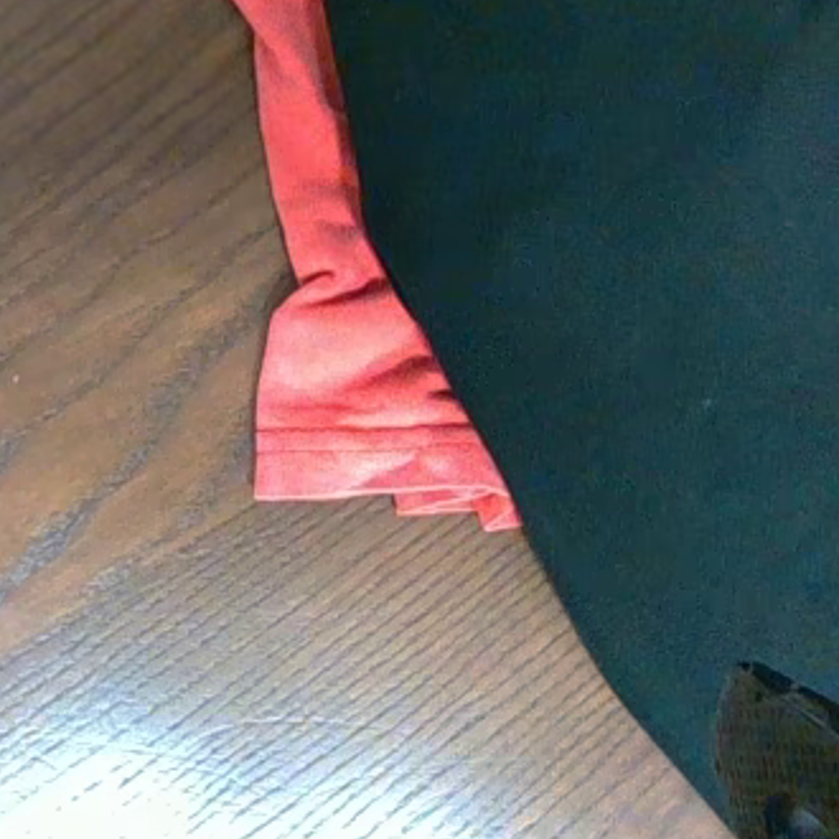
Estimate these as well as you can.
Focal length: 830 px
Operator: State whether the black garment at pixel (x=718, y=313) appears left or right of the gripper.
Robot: To center on the black garment at pixel (x=718, y=313), the arm must translate right.
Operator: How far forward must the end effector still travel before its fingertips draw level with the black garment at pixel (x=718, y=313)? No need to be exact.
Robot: Along the tool axis, the black garment at pixel (x=718, y=313) sits beyond the tool tip by 16 cm.
